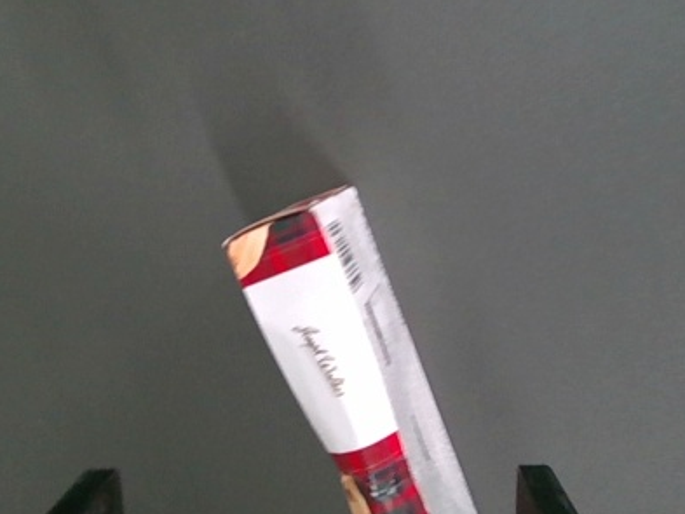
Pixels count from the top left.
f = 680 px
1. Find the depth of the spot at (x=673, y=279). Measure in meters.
0.293
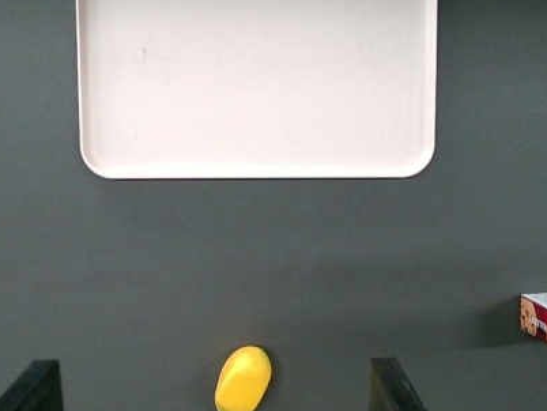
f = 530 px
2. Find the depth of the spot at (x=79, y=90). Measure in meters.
0.540
